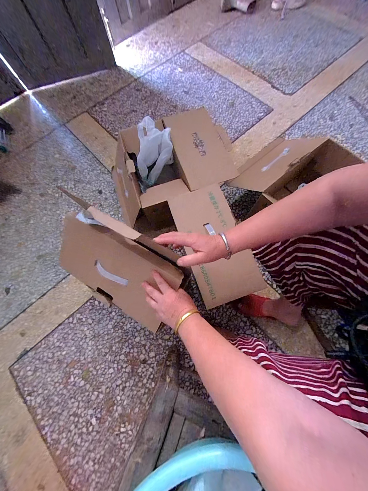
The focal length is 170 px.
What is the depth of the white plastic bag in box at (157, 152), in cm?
69.8
